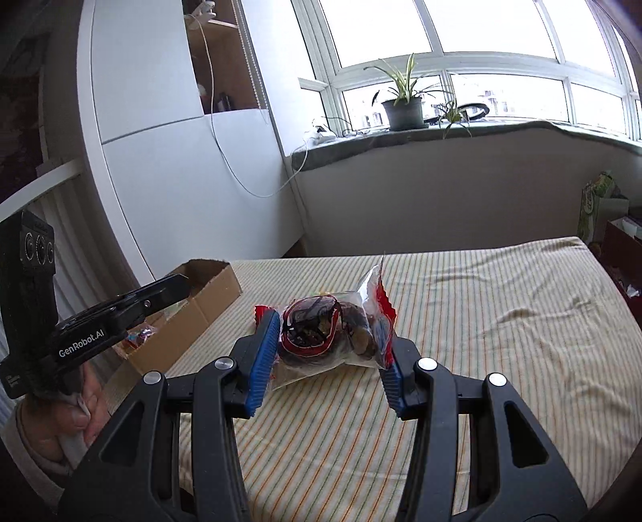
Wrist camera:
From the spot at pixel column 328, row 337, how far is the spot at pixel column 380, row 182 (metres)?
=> 0.748 m
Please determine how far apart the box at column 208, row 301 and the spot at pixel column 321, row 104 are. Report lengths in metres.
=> 1.384 m
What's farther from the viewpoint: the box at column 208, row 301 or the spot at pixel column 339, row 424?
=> the box at column 208, row 301
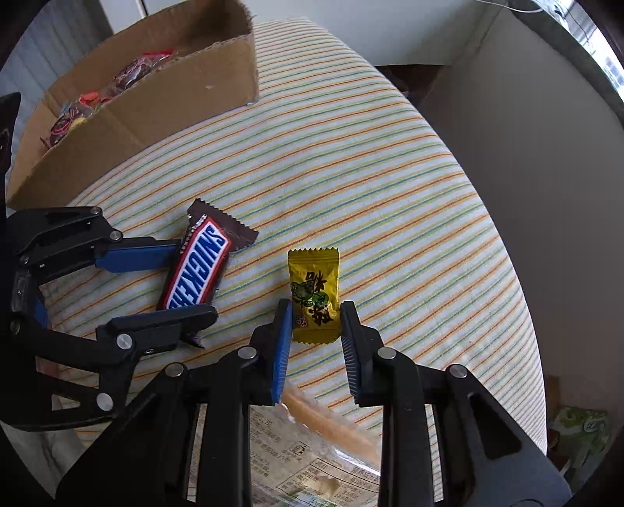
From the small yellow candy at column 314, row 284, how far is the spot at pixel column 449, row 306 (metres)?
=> 0.089 m
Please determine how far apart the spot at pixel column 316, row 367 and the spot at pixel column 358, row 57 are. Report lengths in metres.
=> 0.262 m
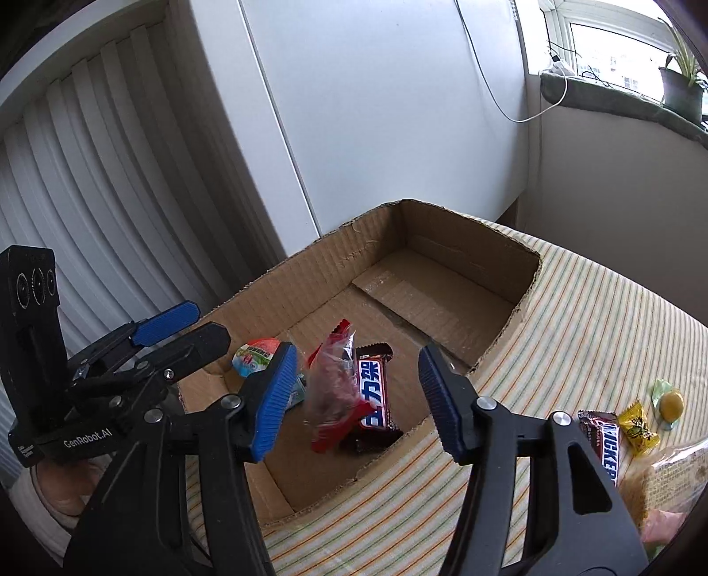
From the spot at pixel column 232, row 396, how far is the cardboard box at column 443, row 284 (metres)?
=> 0.215 m
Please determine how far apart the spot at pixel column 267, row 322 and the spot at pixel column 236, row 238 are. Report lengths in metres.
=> 0.145 m
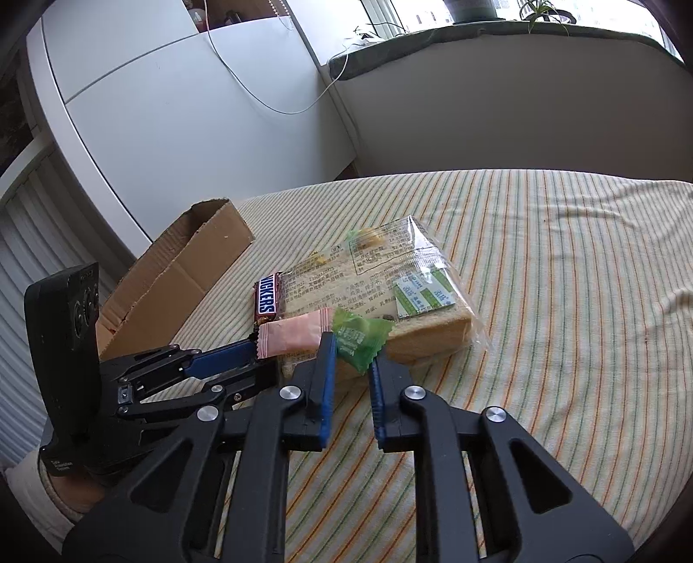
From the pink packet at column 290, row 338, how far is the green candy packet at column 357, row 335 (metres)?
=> 0.043 m
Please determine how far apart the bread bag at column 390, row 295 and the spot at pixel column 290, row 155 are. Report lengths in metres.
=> 0.555 m
